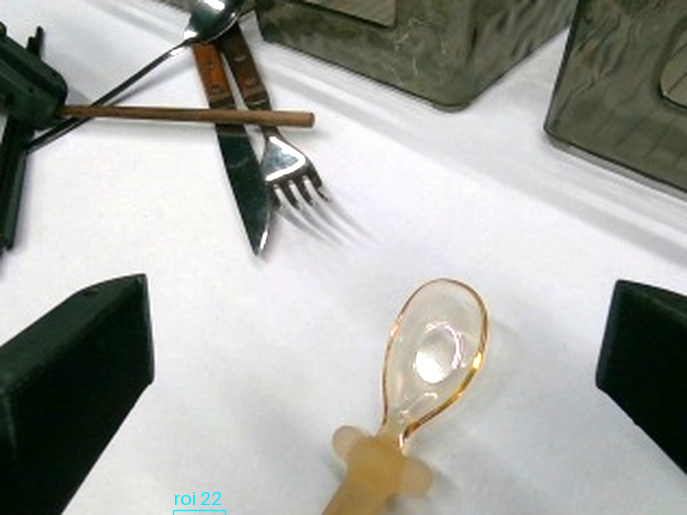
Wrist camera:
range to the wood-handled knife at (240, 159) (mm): 209
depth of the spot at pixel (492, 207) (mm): 182
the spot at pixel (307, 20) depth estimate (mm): 251
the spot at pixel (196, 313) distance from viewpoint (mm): 165
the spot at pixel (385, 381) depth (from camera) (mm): 140
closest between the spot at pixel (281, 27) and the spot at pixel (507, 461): spot at pixel (507, 461)
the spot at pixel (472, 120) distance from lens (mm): 217
